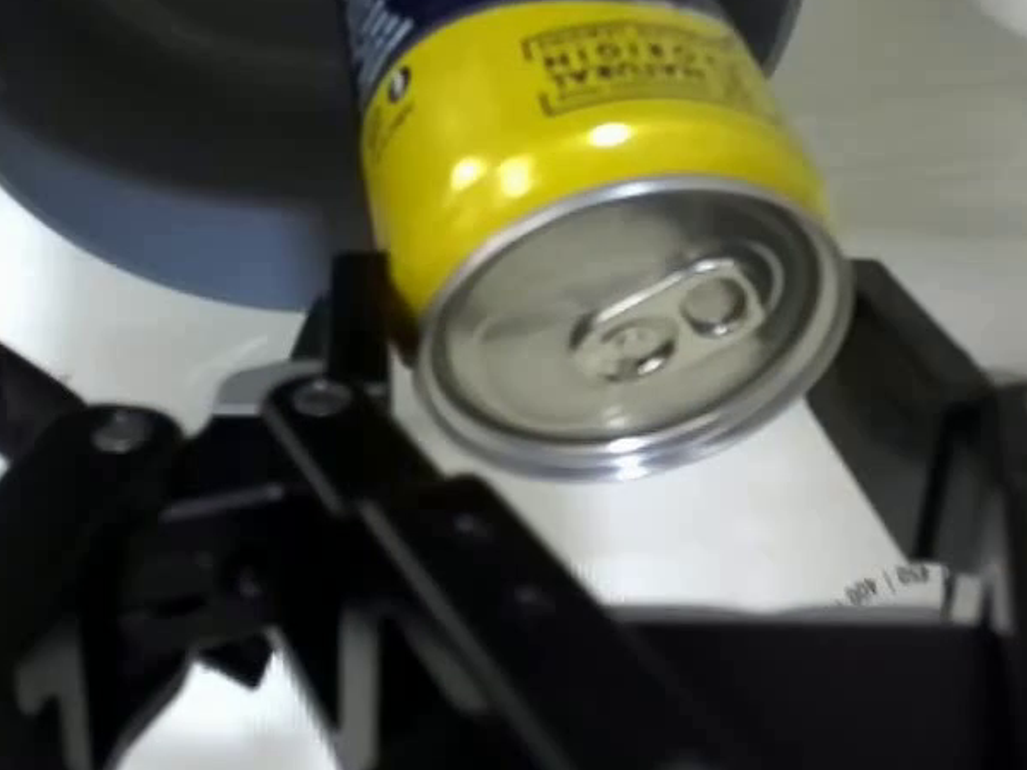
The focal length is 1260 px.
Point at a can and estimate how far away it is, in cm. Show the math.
Location: (618, 268)
Edges: (360, 135), (734, 29)
Apparent size = √((734 − 360)² + (135 − 29)²) = 389 px
True size ≈ 4.9 cm
Distance from the camera = focal length × true size ÷ apparent size = 1260 × 4.9 ÷ 389 = 15.9 cm
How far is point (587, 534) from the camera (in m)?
0.298
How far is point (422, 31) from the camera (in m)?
0.162
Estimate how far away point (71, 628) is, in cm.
9.2
